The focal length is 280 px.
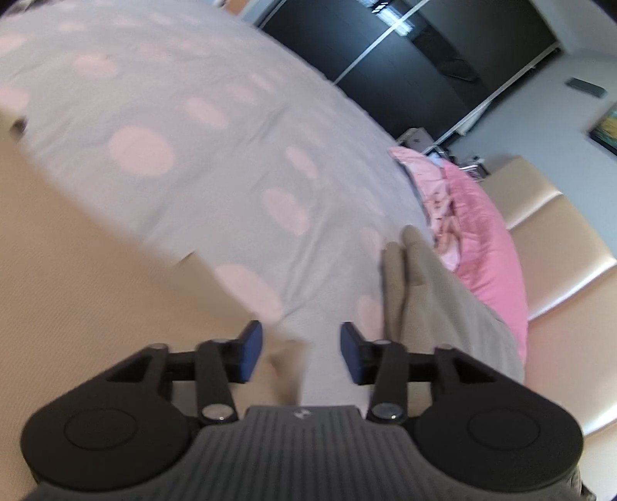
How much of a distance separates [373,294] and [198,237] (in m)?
0.232

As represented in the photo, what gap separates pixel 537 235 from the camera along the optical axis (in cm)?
86.6

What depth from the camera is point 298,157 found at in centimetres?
44.2

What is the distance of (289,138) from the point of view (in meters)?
0.462

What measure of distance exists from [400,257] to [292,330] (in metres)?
0.234

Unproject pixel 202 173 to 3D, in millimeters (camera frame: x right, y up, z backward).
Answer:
(-103, 88, -274)

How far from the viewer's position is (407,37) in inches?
55.95

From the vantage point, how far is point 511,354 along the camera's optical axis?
45.0 cm

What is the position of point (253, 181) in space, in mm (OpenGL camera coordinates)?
(-58, 91, -324)

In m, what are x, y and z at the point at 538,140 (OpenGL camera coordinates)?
(1.340, 0.683, -1.132)

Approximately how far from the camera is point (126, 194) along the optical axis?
19.8cm

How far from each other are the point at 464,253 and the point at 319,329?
507 millimetres

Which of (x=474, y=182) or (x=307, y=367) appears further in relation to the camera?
(x=474, y=182)

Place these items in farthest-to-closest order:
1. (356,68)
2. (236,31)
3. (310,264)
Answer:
(356,68)
(236,31)
(310,264)

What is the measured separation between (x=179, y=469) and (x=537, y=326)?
1.049 meters

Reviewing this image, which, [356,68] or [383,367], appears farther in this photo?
[356,68]

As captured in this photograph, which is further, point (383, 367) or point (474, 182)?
point (474, 182)

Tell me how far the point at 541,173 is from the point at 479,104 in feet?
3.310

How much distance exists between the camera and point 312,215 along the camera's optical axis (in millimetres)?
370

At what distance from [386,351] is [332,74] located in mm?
2058

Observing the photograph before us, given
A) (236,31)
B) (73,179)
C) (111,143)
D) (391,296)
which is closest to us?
(73,179)

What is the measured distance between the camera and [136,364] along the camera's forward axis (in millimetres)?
75

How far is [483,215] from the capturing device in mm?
691
